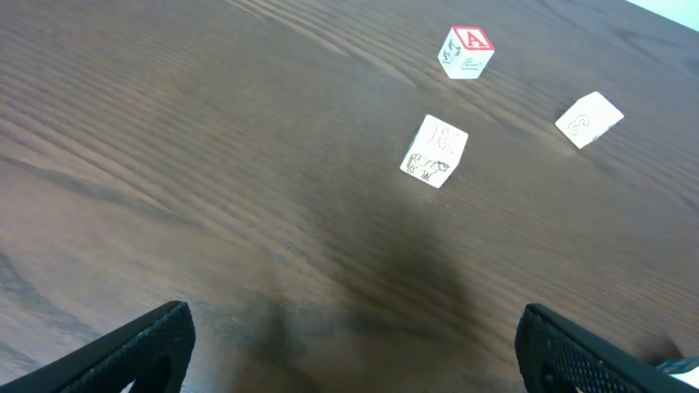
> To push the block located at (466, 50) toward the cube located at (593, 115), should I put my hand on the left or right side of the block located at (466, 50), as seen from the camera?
left
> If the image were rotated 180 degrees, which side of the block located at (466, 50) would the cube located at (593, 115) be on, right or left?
left
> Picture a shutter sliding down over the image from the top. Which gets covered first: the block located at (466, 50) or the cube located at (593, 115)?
the block
